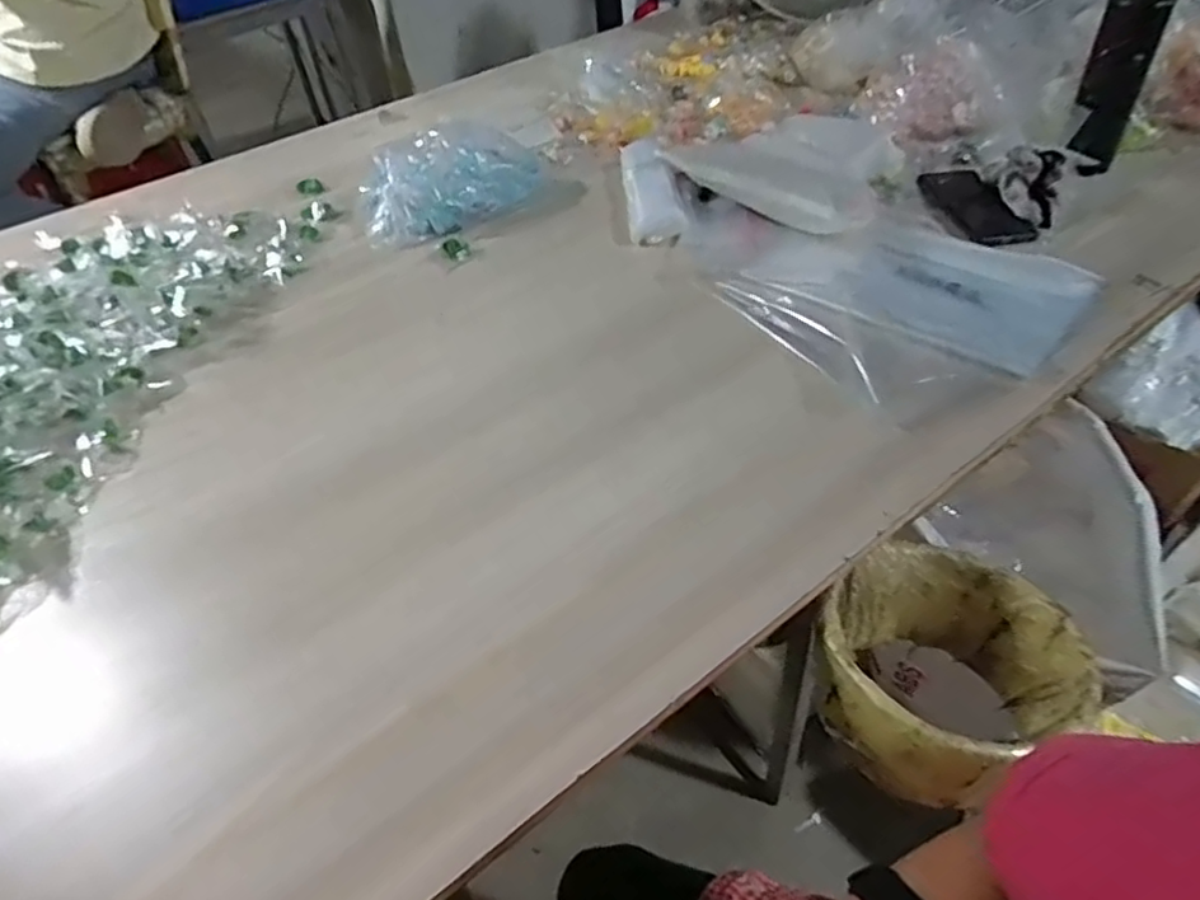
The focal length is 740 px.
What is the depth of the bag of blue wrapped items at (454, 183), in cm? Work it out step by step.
Edges: (367, 228), (544, 161)
True size: about 25.0 cm
Apparent size = sqrt((544 - 367)^2 + (228 - 161)^2) = 189 px
Depth = focal length * true size / apparent size = 740 * 25.0 / 189 = 97.9 cm
